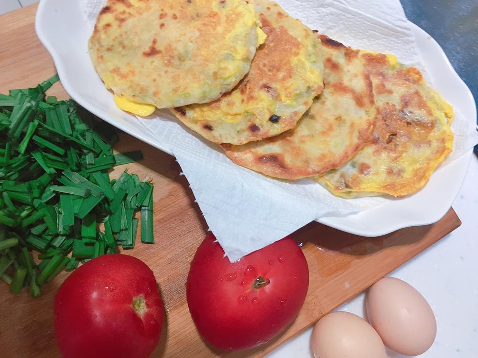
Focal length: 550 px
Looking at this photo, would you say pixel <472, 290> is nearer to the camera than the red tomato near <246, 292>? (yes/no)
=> no
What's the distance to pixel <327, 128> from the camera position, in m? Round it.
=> 0.36 m
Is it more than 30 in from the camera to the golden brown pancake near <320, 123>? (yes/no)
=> no
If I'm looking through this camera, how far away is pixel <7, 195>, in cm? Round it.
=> 35 cm
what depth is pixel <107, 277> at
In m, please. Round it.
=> 0.33 m
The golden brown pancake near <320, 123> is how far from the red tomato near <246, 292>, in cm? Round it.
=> 12 cm
